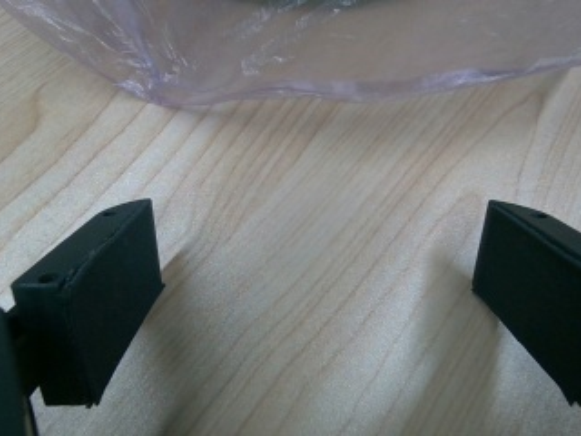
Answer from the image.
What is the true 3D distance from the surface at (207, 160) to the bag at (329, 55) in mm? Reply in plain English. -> Measured in 3D, the distance from the surface at (207, 160) to the bag at (329, 55) is 58 millimetres.
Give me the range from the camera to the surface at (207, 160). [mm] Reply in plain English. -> From where the picture was taken, the surface at (207, 160) is about 117 millimetres away.
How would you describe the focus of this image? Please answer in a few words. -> Slightly soft and grainy
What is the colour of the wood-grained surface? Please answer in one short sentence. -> The wood-grained surface is light beige.
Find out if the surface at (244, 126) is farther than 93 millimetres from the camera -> Yes
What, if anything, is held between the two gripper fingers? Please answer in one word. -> Nothing
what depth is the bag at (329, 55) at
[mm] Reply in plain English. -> The bag at (329, 55) appears at a camera distance of 137 millimetres.
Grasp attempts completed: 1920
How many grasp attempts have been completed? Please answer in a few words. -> 1920 grasp attempts
